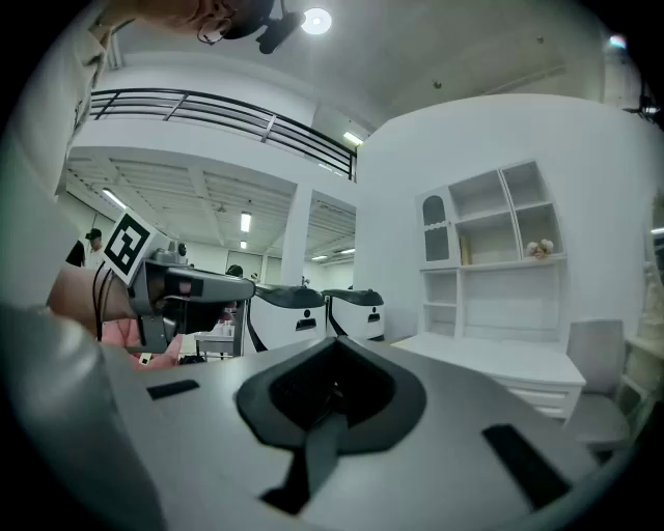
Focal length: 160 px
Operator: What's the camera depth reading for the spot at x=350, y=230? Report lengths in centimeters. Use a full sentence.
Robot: From the viewpoint of this photo, the spot at x=350, y=230 is 390 cm away.
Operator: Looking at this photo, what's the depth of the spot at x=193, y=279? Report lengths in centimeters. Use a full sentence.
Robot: The camera is separated from the spot at x=193, y=279 by 14 cm.
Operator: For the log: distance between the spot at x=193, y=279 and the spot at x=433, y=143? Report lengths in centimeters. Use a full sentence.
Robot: The distance from the spot at x=193, y=279 to the spot at x=433, y=143 is 215 cm.
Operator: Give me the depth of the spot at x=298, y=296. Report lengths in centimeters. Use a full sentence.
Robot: In camera coordinates, the spot at x=298, y=296 has a depth of 98 cm.
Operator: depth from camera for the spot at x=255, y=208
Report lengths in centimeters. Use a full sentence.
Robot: The spot at x=255, y=208 lies at roughly 297 cm from the camera.
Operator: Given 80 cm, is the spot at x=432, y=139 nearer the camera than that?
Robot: no
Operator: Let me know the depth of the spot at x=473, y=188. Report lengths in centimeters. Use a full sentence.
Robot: Relative to the camera, the spot at x=473, y=188 sits at a depth of 90 cm.
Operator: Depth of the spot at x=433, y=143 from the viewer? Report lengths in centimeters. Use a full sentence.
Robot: The photo places the spot at x=433, y=143 at a depth of 130 cm.
